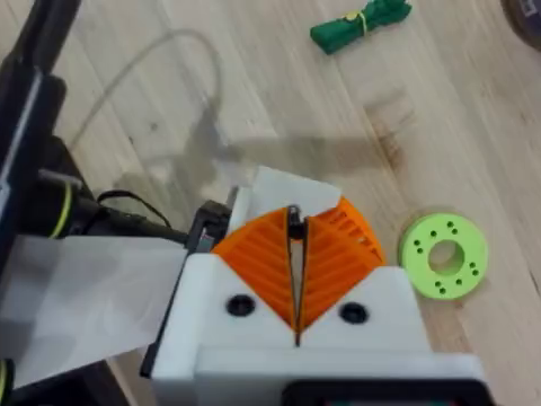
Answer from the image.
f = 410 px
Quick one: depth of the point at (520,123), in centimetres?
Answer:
approximately 41.5 cm
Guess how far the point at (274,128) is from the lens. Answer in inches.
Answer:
approximately 16.4 in
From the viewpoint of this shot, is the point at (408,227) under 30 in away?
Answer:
yes
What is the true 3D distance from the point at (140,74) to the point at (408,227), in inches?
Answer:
approximately 12.3 in
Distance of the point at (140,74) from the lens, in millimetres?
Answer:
approximately 414 mm
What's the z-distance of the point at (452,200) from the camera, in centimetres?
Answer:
approximately 42.4 cm
